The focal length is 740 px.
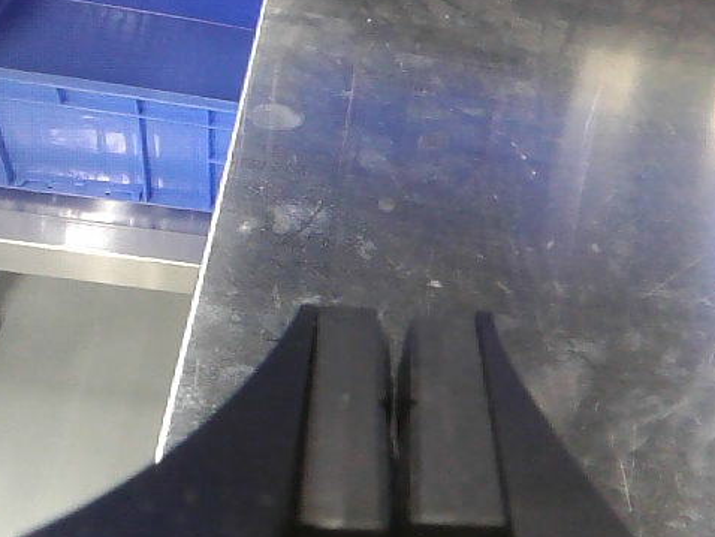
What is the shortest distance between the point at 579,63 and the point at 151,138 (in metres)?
0.40

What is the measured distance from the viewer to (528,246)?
0.32 m

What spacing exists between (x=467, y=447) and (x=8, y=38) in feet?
2.91

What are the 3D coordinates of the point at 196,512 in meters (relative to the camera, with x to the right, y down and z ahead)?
(-0.015, 0.022, 0.071)

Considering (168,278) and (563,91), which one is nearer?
(563,91)

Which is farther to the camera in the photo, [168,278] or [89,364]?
[89,364]

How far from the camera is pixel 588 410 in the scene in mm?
277

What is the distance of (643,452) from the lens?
0.27 m

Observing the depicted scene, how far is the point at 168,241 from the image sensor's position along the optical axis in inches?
29.08

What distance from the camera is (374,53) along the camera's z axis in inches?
14.68

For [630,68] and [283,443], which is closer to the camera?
[283,443]

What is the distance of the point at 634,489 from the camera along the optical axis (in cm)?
26.2

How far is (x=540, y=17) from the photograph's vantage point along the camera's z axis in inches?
16.29

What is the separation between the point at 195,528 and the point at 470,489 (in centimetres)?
2.9

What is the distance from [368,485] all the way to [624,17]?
41.6cm

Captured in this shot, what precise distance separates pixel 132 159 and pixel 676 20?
477mm

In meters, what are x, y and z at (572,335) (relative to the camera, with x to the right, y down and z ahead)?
(0.085, 0.026, 0.295)

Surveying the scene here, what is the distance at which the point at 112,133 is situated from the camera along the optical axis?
0.65m

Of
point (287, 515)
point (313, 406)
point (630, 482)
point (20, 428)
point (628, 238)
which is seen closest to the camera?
point (287, 515)

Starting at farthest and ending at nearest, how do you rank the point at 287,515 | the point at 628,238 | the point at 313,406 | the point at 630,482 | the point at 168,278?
the point at 168,278, the point at 628,238, the point at 630,482, the point at 313,406, the point at 287,515

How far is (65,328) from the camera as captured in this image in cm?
112.5

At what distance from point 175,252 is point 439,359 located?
66.1 centimetres

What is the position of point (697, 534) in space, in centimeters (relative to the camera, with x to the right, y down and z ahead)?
(11.4, 8.9, 25.6)
